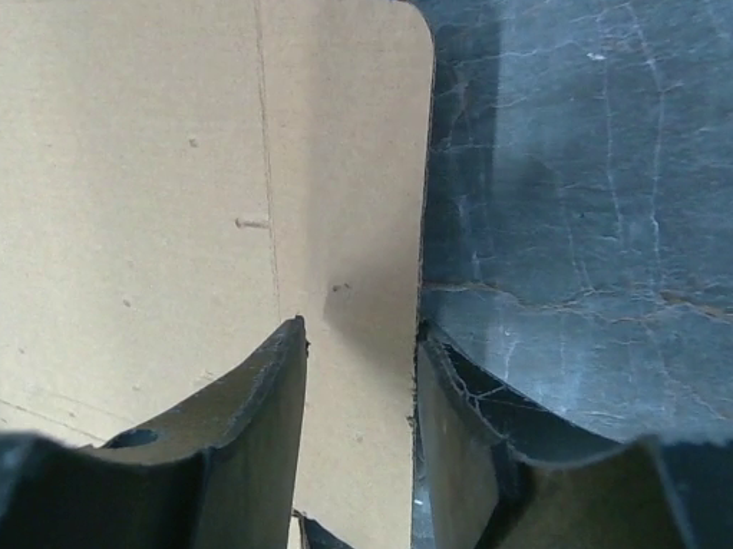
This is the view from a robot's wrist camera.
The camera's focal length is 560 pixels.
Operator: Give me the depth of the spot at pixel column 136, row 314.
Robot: Approximately 21 centimetres.
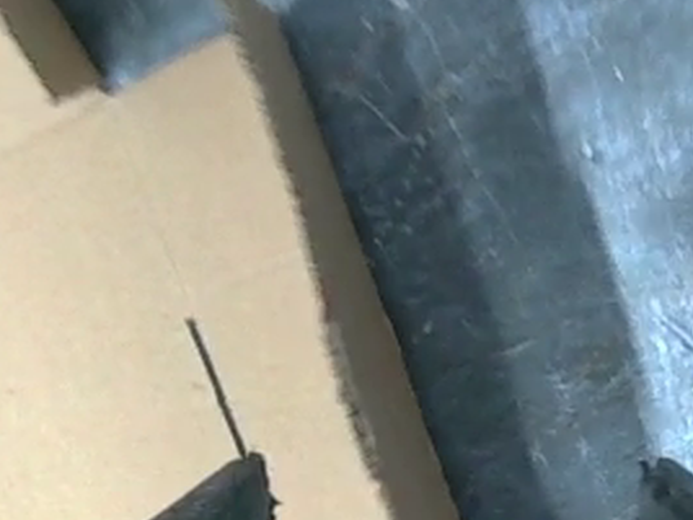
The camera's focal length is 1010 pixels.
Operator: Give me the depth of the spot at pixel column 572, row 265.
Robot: Approximately 20 centimetres.
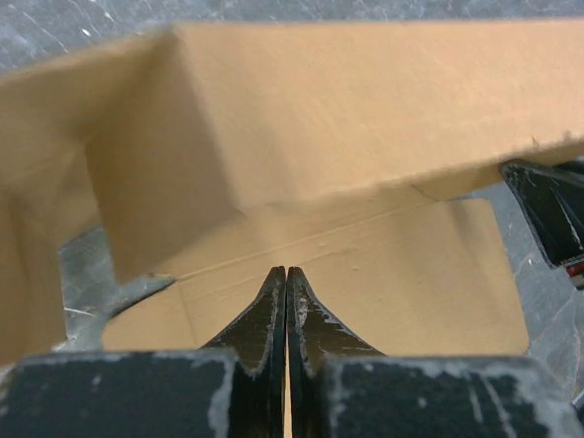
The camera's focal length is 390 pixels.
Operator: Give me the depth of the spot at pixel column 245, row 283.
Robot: Approximately 29 centimetres.
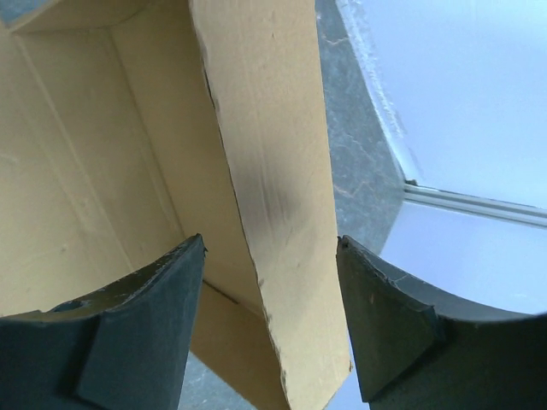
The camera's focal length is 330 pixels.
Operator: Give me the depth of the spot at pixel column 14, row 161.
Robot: Approximately 22 centimetres.
